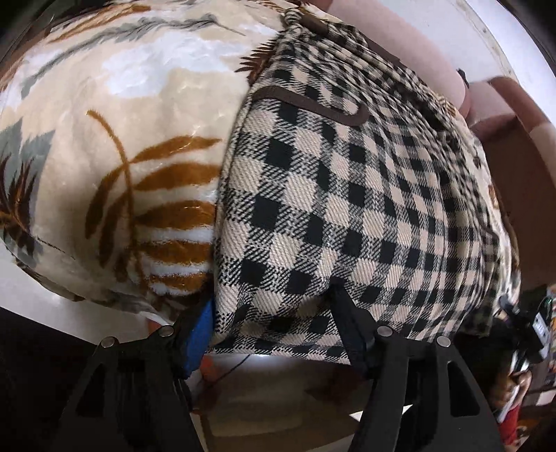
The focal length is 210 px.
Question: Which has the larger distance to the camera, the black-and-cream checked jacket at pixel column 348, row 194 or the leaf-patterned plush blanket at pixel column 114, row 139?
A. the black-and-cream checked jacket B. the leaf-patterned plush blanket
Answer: A

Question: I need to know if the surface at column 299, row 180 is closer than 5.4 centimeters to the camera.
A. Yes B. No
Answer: B

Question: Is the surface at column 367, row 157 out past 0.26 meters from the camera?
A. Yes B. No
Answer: B

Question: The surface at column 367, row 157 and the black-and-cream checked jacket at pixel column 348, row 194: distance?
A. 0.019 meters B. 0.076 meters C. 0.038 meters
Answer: C

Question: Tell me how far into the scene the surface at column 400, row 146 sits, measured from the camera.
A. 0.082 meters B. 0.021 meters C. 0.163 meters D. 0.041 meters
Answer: C

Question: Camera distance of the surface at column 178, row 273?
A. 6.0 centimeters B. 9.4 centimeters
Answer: B

